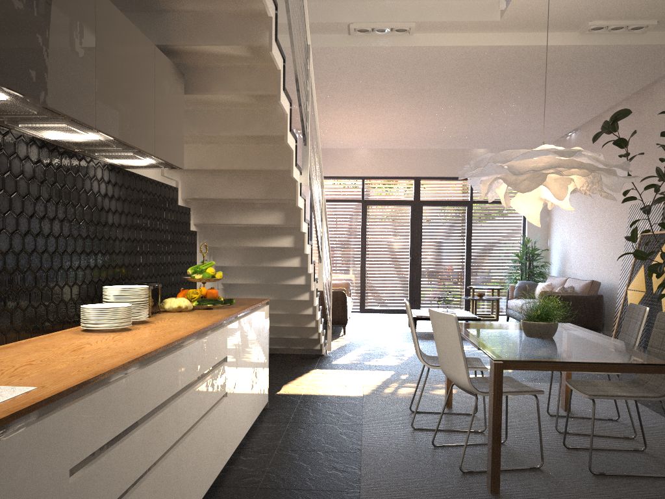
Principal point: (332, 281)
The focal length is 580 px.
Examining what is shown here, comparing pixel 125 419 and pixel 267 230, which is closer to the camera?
pixel 125 419

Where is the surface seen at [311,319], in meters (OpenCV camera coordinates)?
(-0.23, 0.42, 6.27)

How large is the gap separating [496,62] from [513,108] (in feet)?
6.96

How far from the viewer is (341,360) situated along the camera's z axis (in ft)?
22.3

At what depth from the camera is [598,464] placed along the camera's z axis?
3.46 m

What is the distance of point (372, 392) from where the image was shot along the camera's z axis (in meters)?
5.19

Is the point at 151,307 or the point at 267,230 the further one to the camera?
the point at 267,230

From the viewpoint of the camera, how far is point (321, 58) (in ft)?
20.9

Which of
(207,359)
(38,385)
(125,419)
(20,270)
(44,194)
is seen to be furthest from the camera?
(207,359)

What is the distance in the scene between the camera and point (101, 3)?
7.24 ft

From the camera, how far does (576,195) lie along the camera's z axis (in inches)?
409

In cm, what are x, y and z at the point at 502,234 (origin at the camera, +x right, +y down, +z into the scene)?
(361, -98, 1217)

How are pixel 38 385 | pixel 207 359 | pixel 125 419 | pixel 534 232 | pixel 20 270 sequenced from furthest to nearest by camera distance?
pixel 534 232, pixel 207 359, pixel 20 270, pixel 125 419, pixel 38 385

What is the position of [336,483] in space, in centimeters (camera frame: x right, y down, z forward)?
(2, 110, 314)

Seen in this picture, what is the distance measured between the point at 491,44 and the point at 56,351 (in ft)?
17.7

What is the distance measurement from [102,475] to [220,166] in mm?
2555

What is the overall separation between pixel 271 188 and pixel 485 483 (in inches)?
95.3

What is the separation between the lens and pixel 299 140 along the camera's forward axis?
11500mm

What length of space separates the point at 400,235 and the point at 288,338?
625 cm

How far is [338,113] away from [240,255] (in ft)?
14.9

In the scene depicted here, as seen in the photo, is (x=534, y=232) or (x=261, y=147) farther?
(x=534, y=232)

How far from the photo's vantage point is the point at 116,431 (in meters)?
1.82

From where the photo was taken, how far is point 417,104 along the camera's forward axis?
830cm
